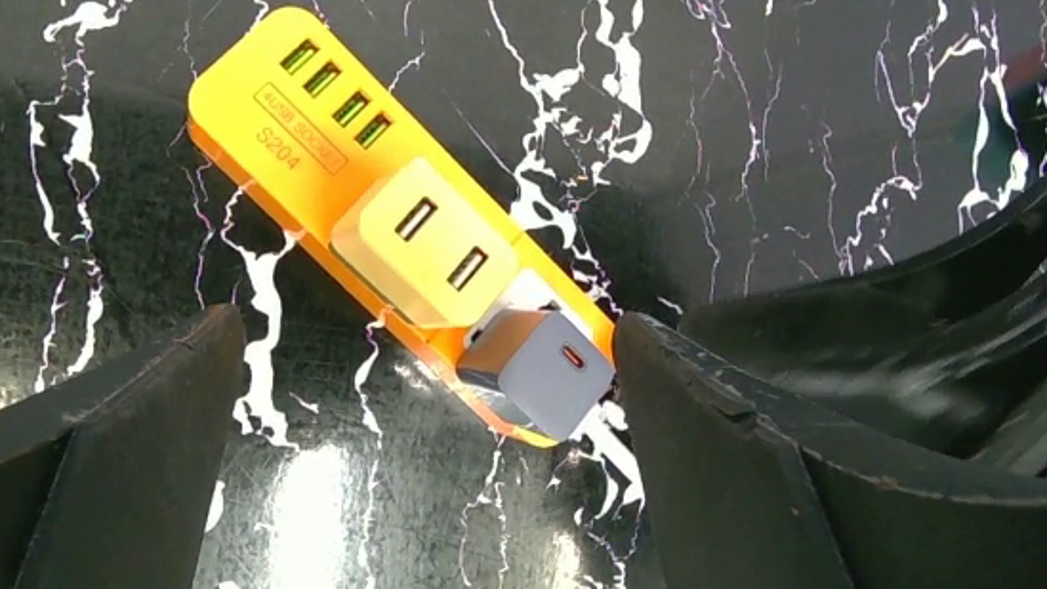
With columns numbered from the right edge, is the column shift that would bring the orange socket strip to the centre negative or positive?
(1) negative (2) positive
(1) negative
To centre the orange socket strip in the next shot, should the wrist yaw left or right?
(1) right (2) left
(2) left
